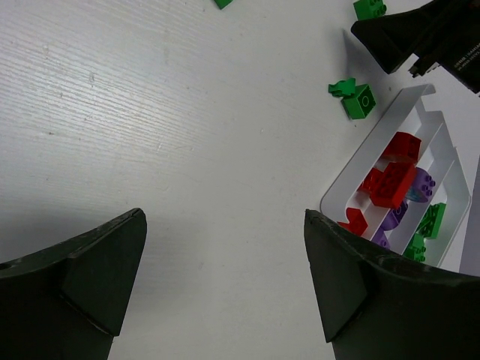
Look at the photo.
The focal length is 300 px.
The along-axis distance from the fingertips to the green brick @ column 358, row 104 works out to 22.4 cm.
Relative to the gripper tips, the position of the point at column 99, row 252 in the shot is lower.
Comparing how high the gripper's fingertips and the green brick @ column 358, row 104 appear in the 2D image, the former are lower.
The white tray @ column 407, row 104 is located 39.1 cm from the end effector's fingertips.
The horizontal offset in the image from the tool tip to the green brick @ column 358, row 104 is 15.8 cm to the right.
